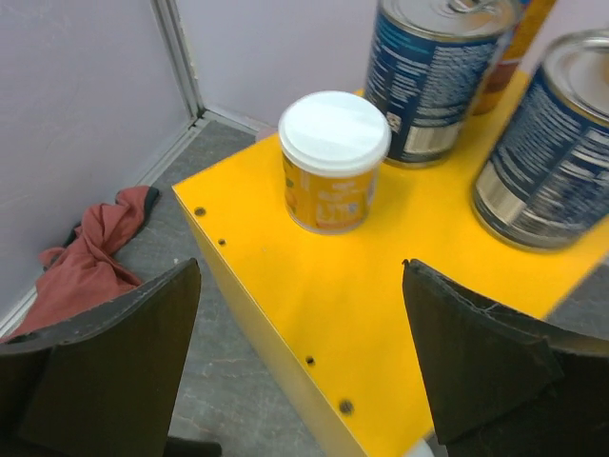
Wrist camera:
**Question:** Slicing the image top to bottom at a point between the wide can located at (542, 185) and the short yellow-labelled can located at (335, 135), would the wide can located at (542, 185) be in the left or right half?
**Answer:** right

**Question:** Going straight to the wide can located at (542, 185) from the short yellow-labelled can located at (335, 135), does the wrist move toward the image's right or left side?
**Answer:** right

